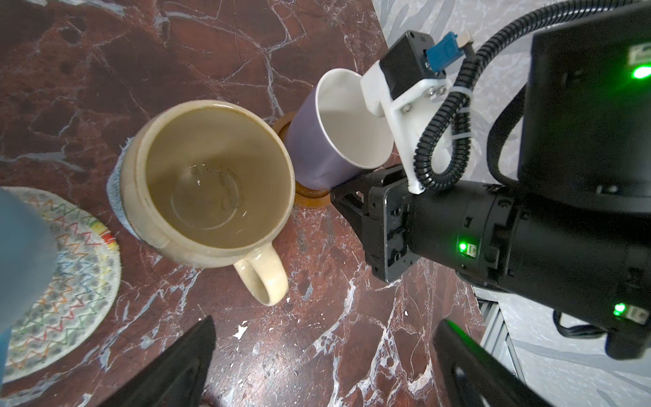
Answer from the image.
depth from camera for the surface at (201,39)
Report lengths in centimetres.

About 22.9cm from the camera.

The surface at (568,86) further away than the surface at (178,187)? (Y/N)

N

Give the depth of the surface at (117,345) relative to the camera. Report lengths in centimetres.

Depth: 16.4cm.

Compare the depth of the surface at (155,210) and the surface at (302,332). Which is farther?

The surface at (302,332), I'd say.

